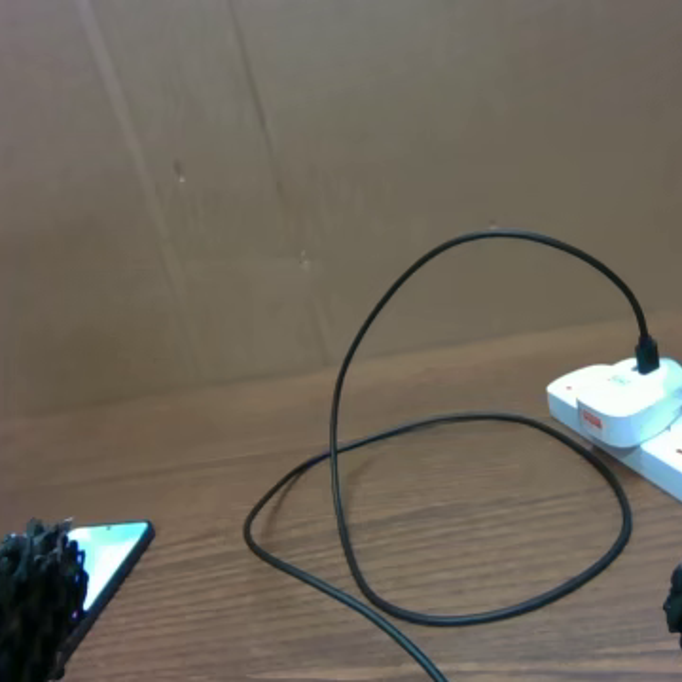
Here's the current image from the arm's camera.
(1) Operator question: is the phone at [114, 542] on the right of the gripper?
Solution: no
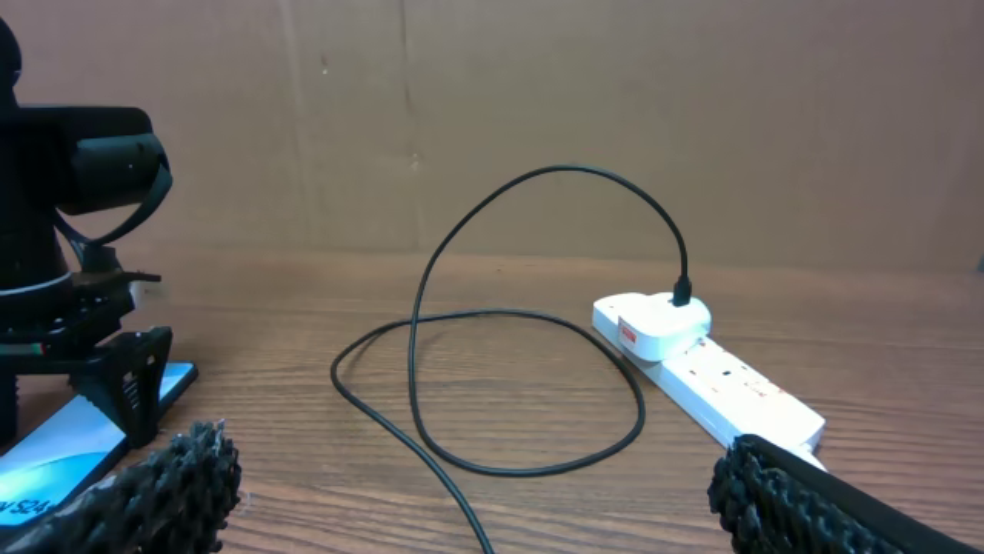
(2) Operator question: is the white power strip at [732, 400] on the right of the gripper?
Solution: yes
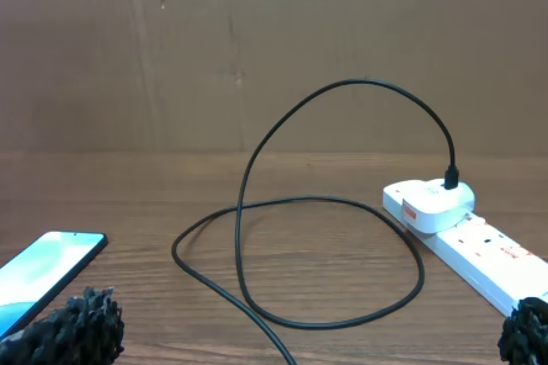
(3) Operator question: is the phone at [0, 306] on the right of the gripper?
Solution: no
